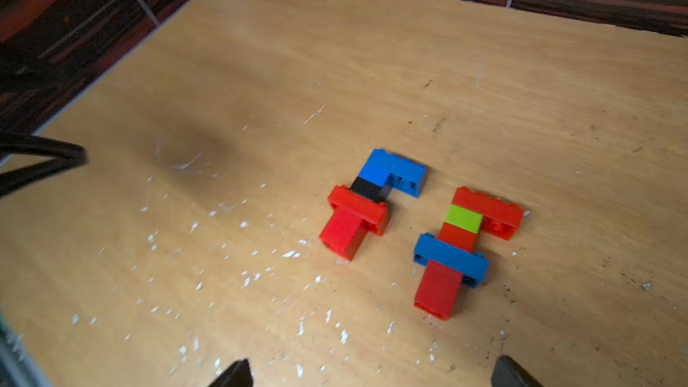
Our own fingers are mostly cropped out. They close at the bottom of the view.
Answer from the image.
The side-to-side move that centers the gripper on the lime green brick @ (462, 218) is 8.9 cm to the right.
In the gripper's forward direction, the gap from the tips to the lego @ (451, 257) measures 13.8 cm.
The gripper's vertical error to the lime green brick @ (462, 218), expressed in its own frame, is 2.3 cm down.
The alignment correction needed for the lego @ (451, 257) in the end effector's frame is 7.6 cm to the right and 4.5 cm down.
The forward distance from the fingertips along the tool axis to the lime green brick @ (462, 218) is 16.4 cm.
